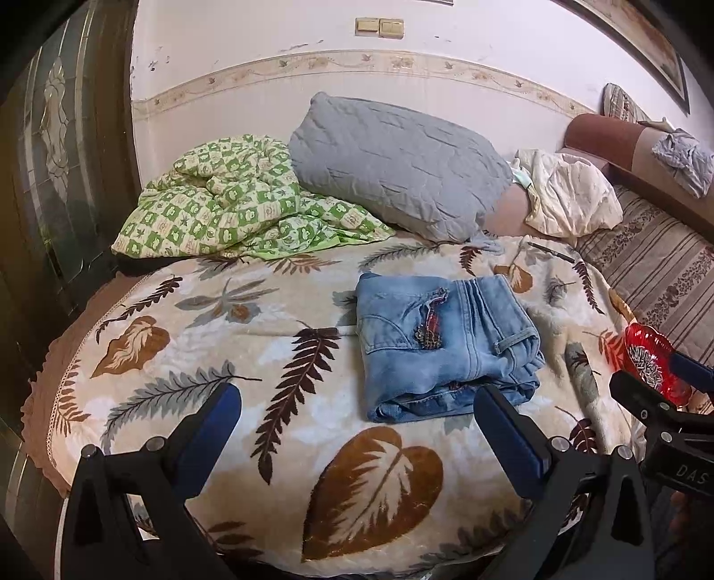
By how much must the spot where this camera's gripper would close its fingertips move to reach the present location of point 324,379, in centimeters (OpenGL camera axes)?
(-3.7, -5.0, -18.3)

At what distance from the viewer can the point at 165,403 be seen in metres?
0.259

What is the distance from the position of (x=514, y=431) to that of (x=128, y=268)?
2.473 ft

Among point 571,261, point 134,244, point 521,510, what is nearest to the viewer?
point 521,510

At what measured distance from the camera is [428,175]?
57.9 centimetres

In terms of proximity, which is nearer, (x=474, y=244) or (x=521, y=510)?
(x=521, y=510)

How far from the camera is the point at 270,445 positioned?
239 mm

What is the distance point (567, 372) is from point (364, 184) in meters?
0.556

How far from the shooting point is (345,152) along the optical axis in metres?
0.605

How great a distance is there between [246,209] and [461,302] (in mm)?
459

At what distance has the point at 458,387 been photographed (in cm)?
25.0

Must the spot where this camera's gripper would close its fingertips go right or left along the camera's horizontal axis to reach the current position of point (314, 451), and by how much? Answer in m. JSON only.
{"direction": "left", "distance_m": 0.040}

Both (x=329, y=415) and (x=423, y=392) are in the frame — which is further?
(x=329, y=415)

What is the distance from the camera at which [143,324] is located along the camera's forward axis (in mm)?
343

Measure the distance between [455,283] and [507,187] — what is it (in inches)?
21.20

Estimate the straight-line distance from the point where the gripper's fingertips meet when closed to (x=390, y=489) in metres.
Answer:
0.157

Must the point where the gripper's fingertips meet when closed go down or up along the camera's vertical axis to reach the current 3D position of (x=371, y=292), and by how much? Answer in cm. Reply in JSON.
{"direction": "up", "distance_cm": 5.3}

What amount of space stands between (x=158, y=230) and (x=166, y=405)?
43.5cm

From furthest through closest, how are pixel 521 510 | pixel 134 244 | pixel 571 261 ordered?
pixel 571 261
pixel 134 244
pixel 521 510

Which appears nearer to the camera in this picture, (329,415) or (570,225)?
(329,415)

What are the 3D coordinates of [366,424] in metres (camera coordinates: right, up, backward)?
(0.011, -0.121, -0.263)

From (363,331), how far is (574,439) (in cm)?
30.2

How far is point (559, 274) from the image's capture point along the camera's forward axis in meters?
0.531

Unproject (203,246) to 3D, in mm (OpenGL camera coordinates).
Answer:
(-333, 133, -526)

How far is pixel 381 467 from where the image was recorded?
0.227 meters

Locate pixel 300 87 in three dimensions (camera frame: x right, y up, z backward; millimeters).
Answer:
(-196, 786, -736)

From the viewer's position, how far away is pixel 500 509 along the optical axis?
7.23 inches
